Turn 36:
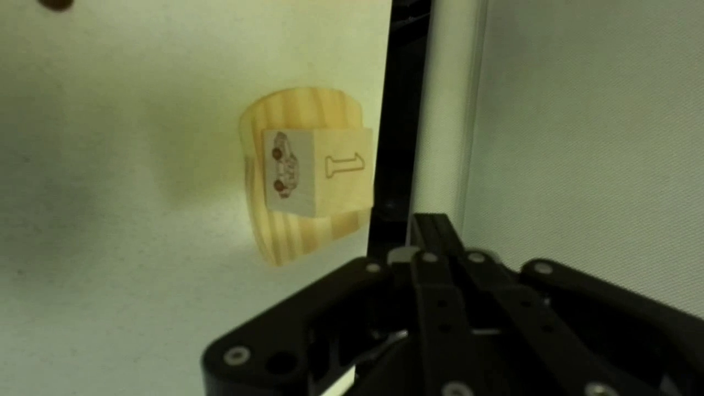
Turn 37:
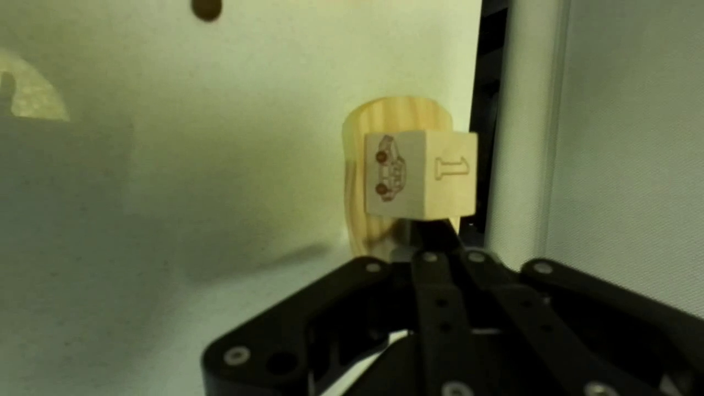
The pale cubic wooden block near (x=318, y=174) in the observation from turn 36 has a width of 42 mm.
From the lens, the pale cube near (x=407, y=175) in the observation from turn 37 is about 145 mm away.
